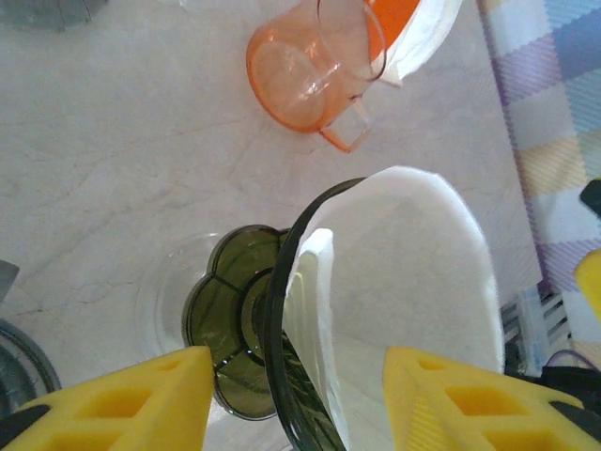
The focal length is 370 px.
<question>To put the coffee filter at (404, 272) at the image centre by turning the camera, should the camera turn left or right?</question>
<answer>Right</answer>
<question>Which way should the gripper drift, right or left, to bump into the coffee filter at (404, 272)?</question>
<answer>Right</answer>
